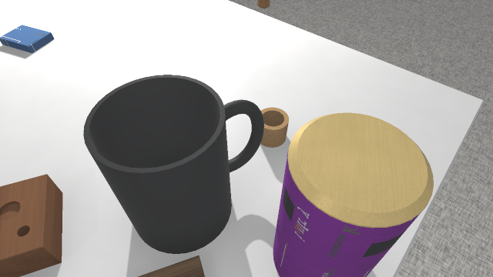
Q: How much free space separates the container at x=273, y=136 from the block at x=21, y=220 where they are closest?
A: 0.182 m
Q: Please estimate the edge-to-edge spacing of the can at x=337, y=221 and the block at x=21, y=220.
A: 0.157 m
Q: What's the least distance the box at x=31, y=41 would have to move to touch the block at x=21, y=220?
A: 0.246 m
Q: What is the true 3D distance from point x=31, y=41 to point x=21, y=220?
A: 0.298 m
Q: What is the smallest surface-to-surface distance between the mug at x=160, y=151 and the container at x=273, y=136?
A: 0.030 m
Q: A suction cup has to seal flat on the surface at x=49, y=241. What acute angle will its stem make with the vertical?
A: 90°
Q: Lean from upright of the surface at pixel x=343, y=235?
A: 0°
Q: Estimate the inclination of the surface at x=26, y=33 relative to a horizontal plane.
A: 0°
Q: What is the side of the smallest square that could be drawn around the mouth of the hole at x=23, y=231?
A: 0.008 m
